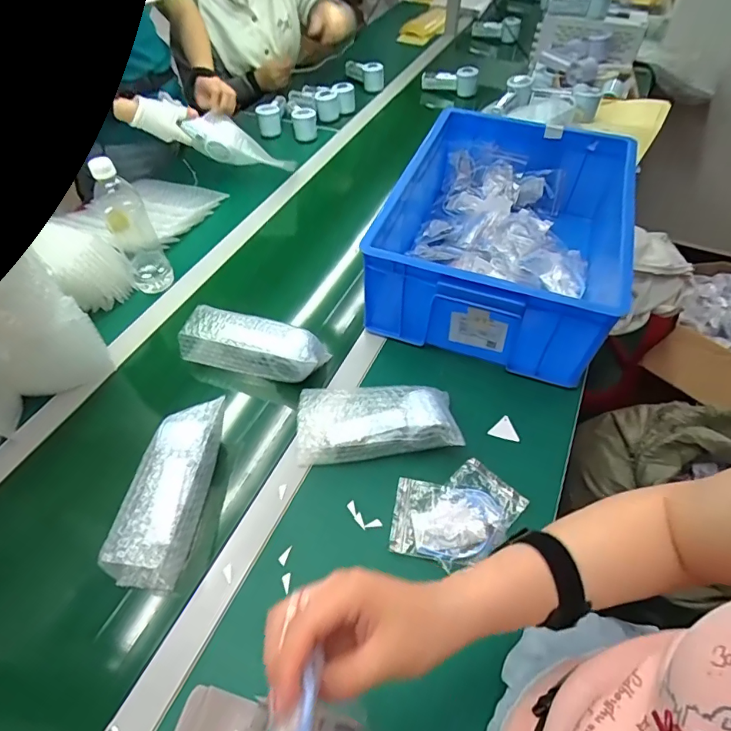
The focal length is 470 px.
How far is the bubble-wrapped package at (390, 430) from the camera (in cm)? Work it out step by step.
Edges: (295, 435), (459, 427)
Physical span ≈ 21.4 cm
Span in the image = √((459 − 295)² + (435 − 427)²) = 164 px
Distance from the camera = focal length × physical span ÷ span in the image = 470 × 21.4 ÷ 164 = 61.3 cm
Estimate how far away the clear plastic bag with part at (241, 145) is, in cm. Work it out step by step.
Edges: (203, 115), (292, 172)
Physical span ≈ 21.7 cm
Span in the image = √((292 − 203)² + (172 − 115)²) = 106 px
Distance from the camera = focal length × physical span ÷ span in the image = 470 × 21.7 ÷ 106 = 96.2 cm
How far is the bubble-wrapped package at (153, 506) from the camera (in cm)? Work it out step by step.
Edges: (220, 397), (133, 587)
Physical span ≈ 24.6 cm
Span in the image = √((220 − 133)² + (587 − 397)²) = 209 px
Distance from the camera = focal length × physical span ÷ span in the image = 470 × 24.6 ÷ 209 = 55.3 cm
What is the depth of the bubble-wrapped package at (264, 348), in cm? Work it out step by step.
Edges: (180, 330), (327, 362)
Physical span ≈ 22.1 cm
Span in the image = √((327 − 180)² + (362 − 330)²) = 150 px
Distance from the camera = focal length × physical span ÷ span in the image = 470 × 22.1 ÷ 150 = 69.2 cm
